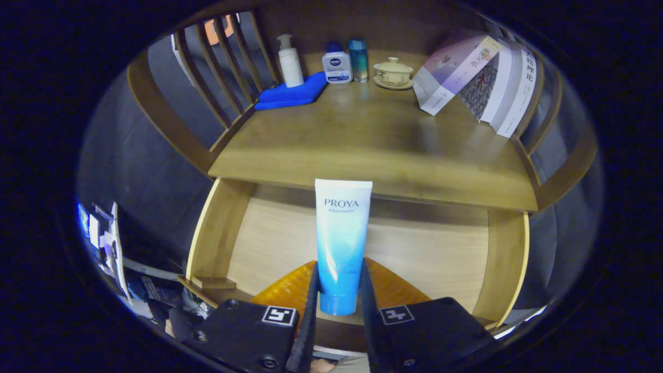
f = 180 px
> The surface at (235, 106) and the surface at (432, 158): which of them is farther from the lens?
the surface at (235, 106)
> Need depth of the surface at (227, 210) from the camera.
11.3 inches
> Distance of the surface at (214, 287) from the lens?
8.0 inches
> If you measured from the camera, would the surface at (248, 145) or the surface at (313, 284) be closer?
the surface at (313, 284)
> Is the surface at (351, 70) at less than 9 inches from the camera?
no
